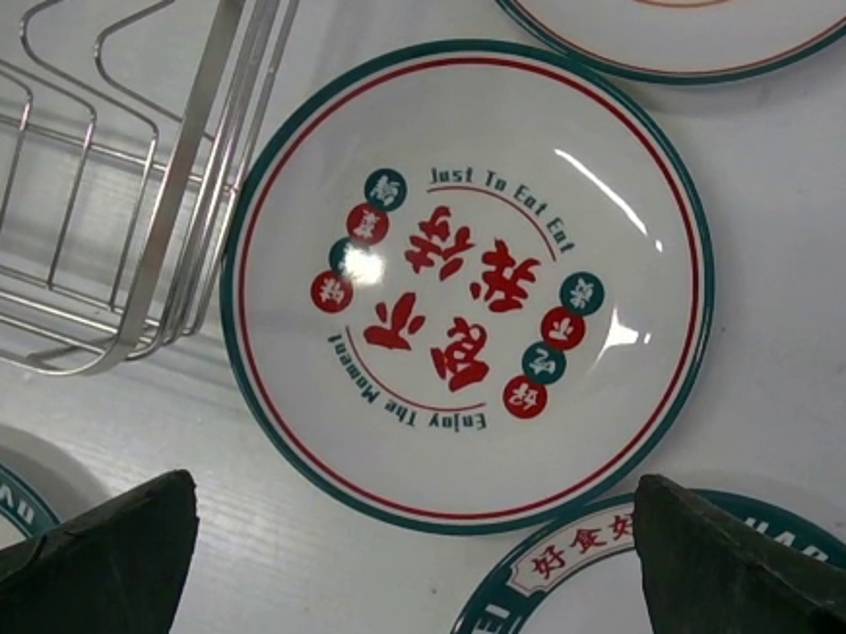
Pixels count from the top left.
Q1. In a straight line, how far is the rack at x=35, y=126 from the fingertips in centimeters? Reply in plain English.
A1. About 30cm straight-line.

